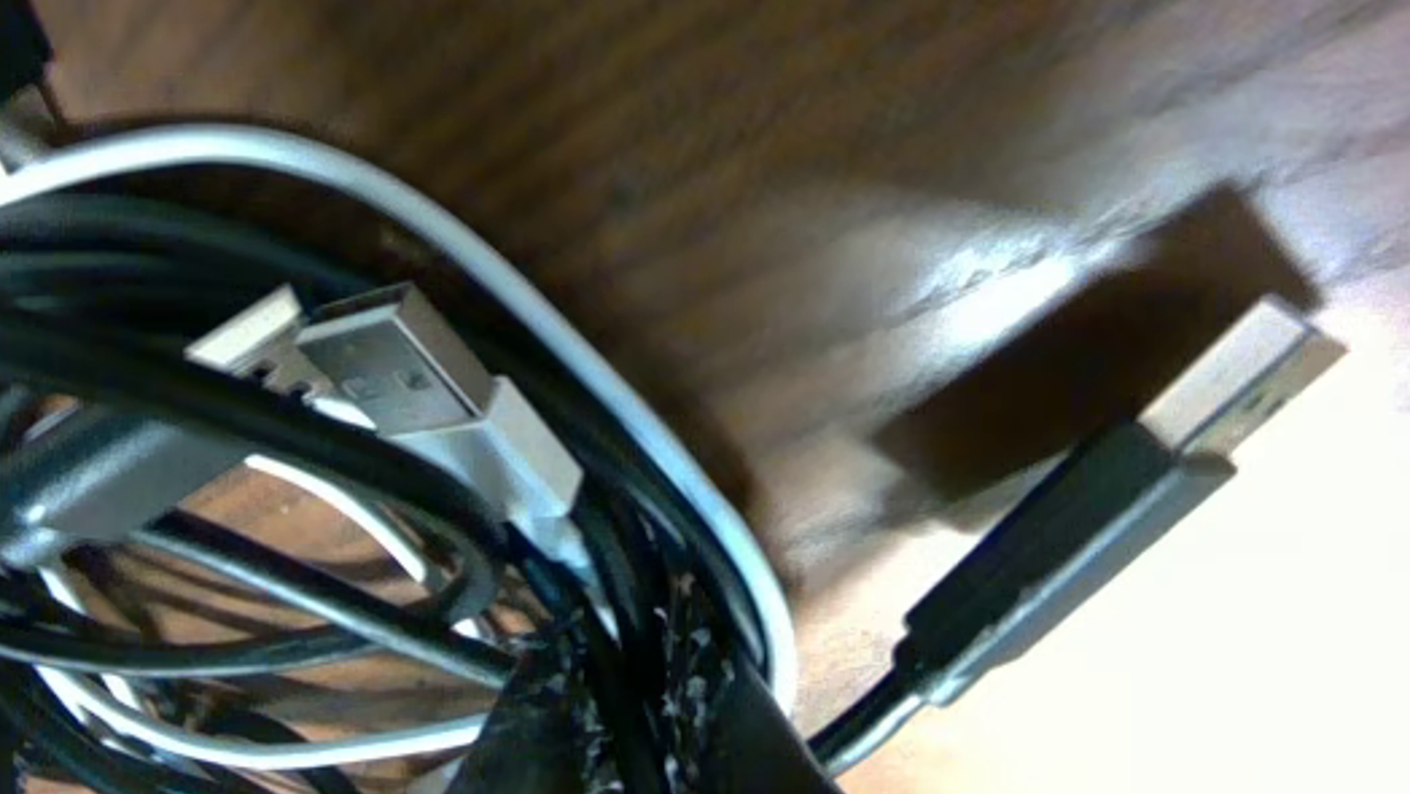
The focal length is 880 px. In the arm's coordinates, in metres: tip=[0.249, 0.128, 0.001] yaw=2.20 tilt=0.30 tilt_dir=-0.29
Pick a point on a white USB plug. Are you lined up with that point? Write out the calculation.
White USB plug: pixel (413, 370)
Spot straight below the gripper: (637, 585)
Error right in the image ≈ -0.019 m
Error up in the image ≈ 0.036 m
Image right, in the arm's axes = (cos(yaw), sin(yaw)) = (cos(2.20), sin(2.20)) = (-0.589, 0.808)
Image up, in the arm's axes = (-sin(yaw), cos(yaw)) = (-0.808, -0.589)
Move = error right * image right + error up * image up = -0.019 * (-0.589, 0.808) + 0.036 * (-0.808, -0.589) = (-0.018, -0.037) m
Goal = tip + move = (0.249, 0.128) + (-0.018, -0.037) = (0.231, 0.091) m
Distance to move = sqrt((-0.018)^2 + (-0.037)^2) = 0.041 m
Lined up (within 0.02 m)? 0.041 >= 0.02, so no
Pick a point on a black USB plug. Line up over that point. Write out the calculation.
Black USB plug: pixel (1153, 448)
Spot straight below the gripper: (637, 585)
Error right in the image ≈ 0.045 m
Error up in the image ≈ 0.036 m
Image right, in the arm's axes = (cos(yaw), sin(yaw)) = (cos(2.20), sin(2.20)) = (-0.589, 0.808)
Image up, in the arm's axes = (-sin(yaw), cos(yaw)) = (-0.808, -0.589)
Move = error right * image right + error up * image up = 0.045 * (-0.589, 0.808) + 0.036 * (-0.808, -0.589) = (-0.056, 0.015) m
Goal = tip + move = (0.249, 0.128) + (-0.056, 0.015) = (0.193, 0.143) m
Distance to move = sqrt((-0.056)^2 + 0.015^2) = 0.058 m
Lined up to begin with (within 0.02 m)? 0.058 >= 0.02, so no
